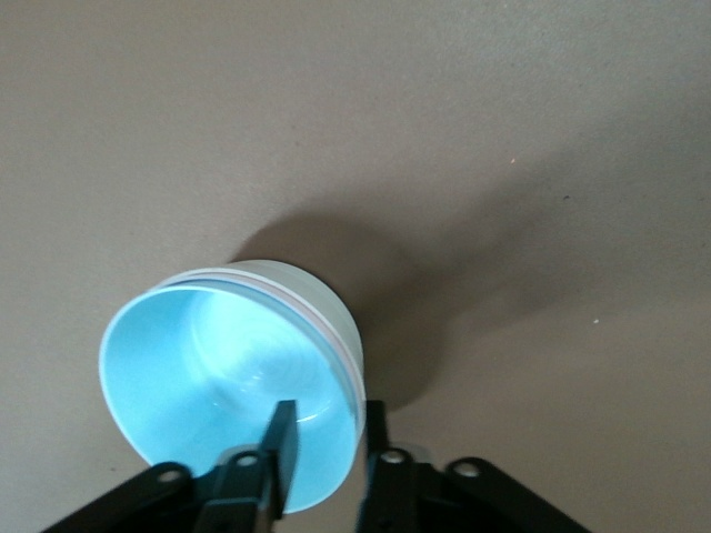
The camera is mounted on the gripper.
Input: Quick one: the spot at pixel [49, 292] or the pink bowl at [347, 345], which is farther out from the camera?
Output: The spot at pixel [49, 292].
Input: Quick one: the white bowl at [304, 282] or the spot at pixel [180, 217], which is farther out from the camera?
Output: The spot at pixel [180, 217].
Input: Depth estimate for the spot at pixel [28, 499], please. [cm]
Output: 31 cm.
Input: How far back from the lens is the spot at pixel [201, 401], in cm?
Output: 21 cm.
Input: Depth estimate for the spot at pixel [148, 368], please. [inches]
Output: 7 in.
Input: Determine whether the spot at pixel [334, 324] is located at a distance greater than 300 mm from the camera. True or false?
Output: False.
